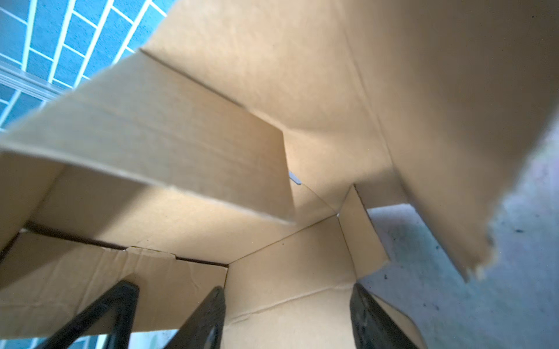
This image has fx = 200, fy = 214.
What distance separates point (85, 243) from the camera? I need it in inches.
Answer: Depth: 5.5 inches.
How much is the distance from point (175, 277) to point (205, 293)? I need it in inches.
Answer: About 1.3 inches, straight-line.
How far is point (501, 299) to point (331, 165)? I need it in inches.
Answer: Best guess: 4.4 inches.
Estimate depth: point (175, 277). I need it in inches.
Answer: Point (175, 277) sits about 6.9 inches away.
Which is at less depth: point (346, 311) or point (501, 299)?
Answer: Looks like point (501, 299).
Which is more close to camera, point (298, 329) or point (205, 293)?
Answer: That's point (298, 329).
